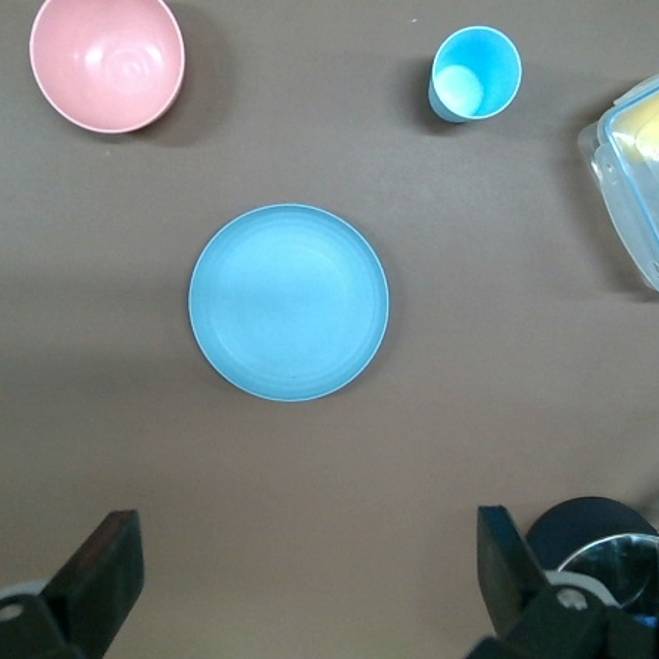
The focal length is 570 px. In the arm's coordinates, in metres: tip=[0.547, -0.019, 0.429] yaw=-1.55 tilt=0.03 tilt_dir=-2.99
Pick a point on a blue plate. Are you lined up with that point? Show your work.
Blue plate: pixel (289, 302)
Spot straight below the gripper: (333, 307)
Offset right in the image ≈ -0.045 m
Offset up in the image ≈ 0.006 m
Image right, in the arm's axes = (cos(yaw), sin(yaw)) = (cos(-1.55), sin(-1.55)) = (0.021, -1.000)
Image up, in the arm's axes = (-sin(yaw), cos(yaw)) = (1.000, 0.021)
Move = offset right * image right + offset up * image up = -0.045 * (0.021, -1.000) + 0.006 * (1.000, 0.021) = (0.005, 0.045) m
Goal = tip + move = (0.547, -0.019) + (0.005, 0.045) = (0.552, 0.026) m
Length of the move = sqrt(0.005^2 + 0.045^2) = 0.045 m
Lined up (within 0.02 m)? 0.045 >= 0.02, so no
